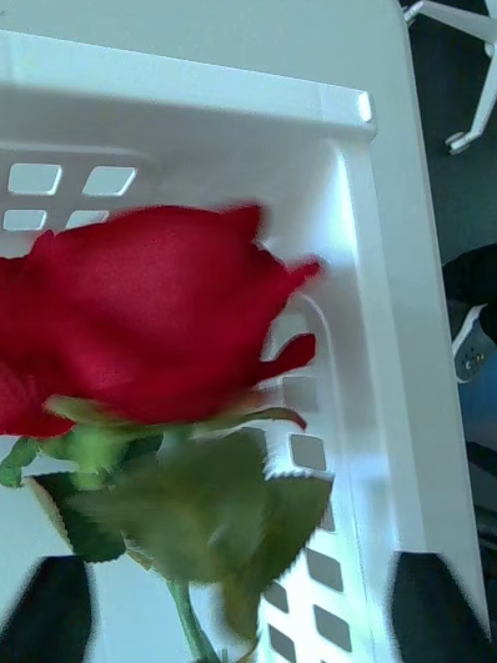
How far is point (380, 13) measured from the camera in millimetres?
360

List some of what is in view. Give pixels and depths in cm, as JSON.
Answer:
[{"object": "red rose", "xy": [123, 325], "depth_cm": 12.5}]

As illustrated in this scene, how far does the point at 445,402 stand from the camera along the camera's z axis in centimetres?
36.2

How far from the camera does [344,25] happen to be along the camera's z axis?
1.113 ft

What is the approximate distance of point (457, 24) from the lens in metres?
1.450

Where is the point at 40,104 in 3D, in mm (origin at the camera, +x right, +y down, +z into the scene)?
(-54, -59, 124)

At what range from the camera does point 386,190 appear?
0.345 meters

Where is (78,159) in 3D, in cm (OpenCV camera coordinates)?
(-5.4, -5.5, 15.4)

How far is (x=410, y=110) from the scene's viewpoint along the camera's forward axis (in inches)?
14.35

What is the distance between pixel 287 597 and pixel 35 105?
0.225 m

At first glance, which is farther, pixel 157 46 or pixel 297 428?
pixel 157 46

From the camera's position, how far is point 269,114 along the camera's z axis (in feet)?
0.500

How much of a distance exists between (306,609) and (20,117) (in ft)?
0.727

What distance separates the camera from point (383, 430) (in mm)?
174

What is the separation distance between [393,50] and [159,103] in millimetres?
301

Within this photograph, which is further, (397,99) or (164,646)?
(397,99)

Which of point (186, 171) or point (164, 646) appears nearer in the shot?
point (186, 171)

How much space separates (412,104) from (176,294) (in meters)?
0.324
